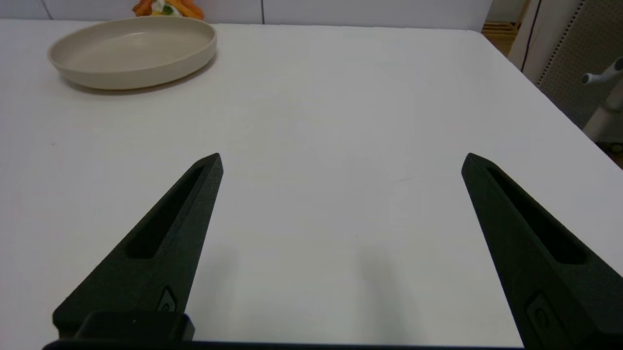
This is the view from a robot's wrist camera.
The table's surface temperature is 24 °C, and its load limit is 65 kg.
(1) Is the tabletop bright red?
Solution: No, it's white.
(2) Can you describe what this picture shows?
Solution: Two dark gripper fingers reach over a mostly empty white table, with a beige dish and something orange with bits of green and white towards the back.
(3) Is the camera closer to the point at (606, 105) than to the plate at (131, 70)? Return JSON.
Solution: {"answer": false}
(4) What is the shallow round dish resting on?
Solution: The shallow round dish is resting on the table.
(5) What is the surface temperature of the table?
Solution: The table's surface temperature is 24 °C.
